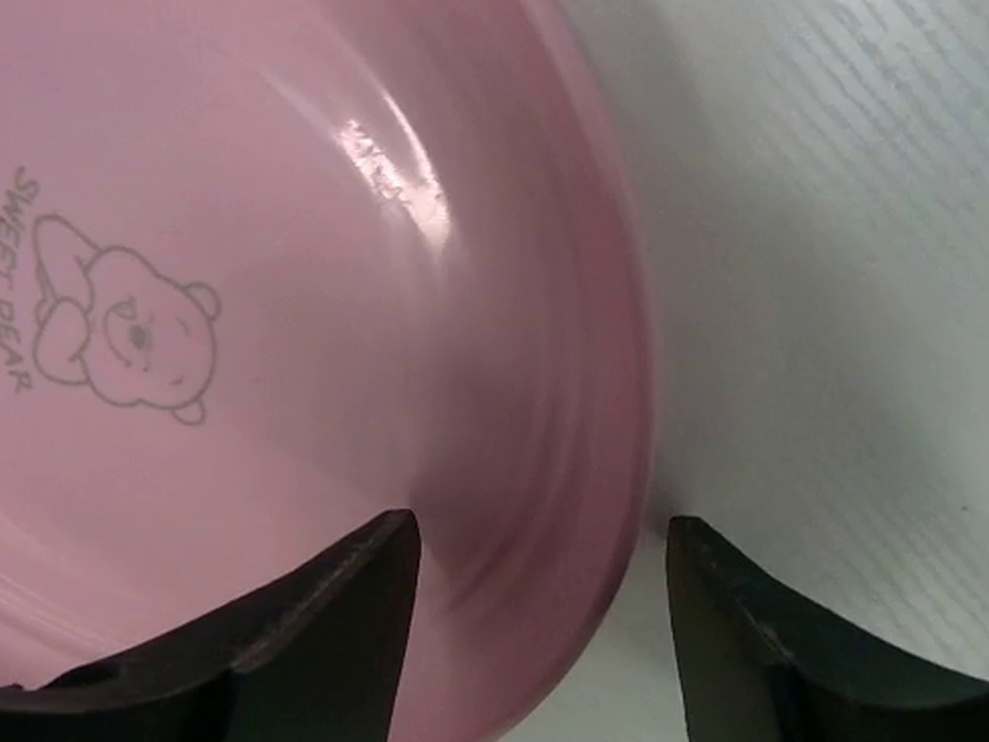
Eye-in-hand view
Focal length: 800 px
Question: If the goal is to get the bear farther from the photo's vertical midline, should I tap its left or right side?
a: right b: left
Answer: a

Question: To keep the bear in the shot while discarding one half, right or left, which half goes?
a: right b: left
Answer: a

